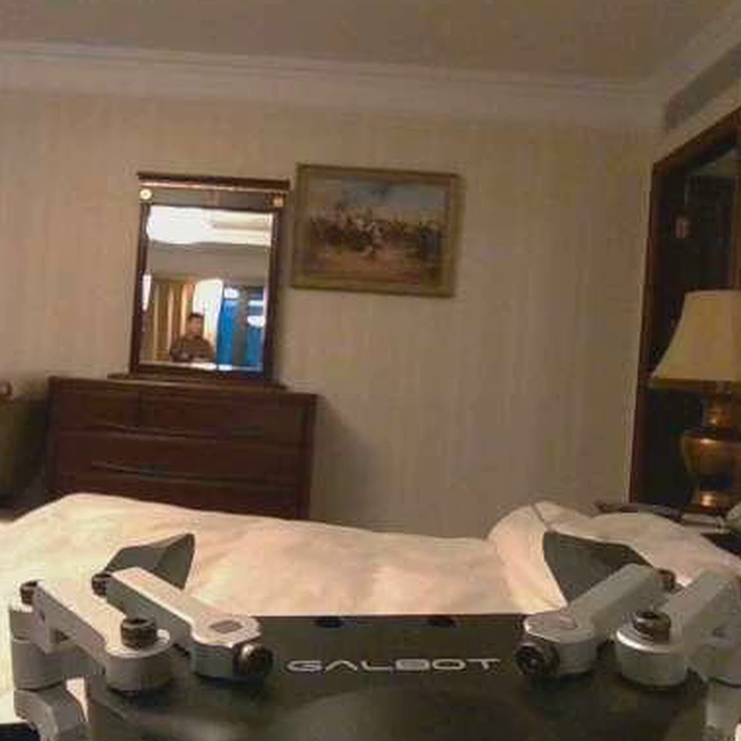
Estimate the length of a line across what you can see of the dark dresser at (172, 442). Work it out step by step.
Real size ≈ 110.4 cm
Edges: (49, 432), (311, 455)
Apparent size = sqrt((311 - 49)^2 + (455 - 432)^2) = 263 px
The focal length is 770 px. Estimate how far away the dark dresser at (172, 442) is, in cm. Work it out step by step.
Depth = focal length * real size / apparent size = 770 * 110.4 / 263 = 323.2 cm
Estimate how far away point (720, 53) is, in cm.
301.5
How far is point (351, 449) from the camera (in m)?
3.672
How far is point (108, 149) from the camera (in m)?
3.667
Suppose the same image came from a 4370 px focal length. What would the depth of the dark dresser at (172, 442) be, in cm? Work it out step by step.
Depth = focal length * real size / apparent size = 4370 * 110.4 / 263 = 1834.4 cm
